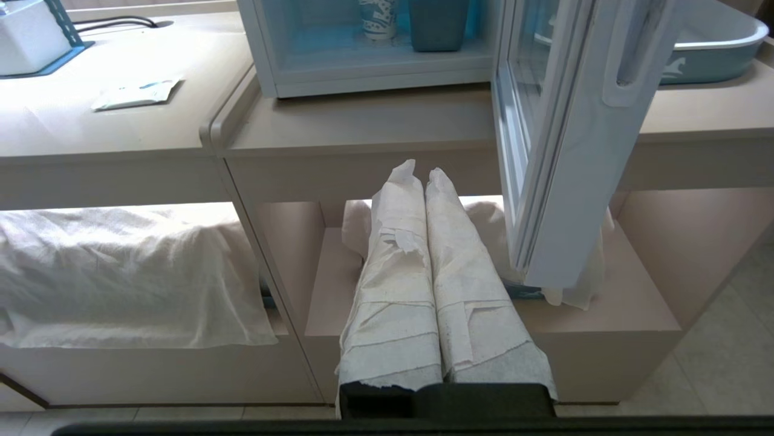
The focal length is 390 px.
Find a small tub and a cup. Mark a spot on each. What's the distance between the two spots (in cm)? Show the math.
Small tub: at (724, 29), depth ~ 66.0 cm
Cup: at (375, 19), depth ~ 62.2 cm
Difference in the image plane ~ 58.9 cm
Depth difference = 66.0 - 62.2 = 3.8 cm
Straight-line distance = sqrt(difference in the image plane**2 + depth difference**2) = sqrt(58.9**2 + 3.8**2) = 59.0 cm
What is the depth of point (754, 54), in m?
0.589
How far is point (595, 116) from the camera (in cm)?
21.8
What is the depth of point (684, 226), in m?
0.814
